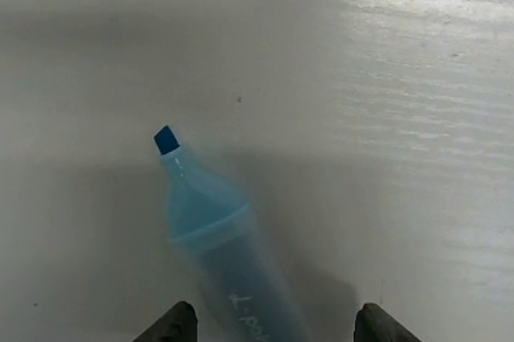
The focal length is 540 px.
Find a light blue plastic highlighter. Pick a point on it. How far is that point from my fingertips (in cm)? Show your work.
Where the fingertips would meet: at (275, 315), depth ≈ 14.9 cm
Light blue plastic highlighter: at (210, 216), depth ≈ 13.0 cm
Ahead = object depth − fingertip depth = 13.0 − 14.9 = -1.9 cm
Right of the fingertips ≈ -1.5 cm
Down from the fingertips ≈ -2.7 cm
Total distance = √(ahead² + right² + down²) = √((-1.9)² + (-1.5)² + (-2.7)²) = 3.6 cm
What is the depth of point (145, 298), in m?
0.152
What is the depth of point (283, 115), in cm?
13.4
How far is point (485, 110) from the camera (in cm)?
13.2
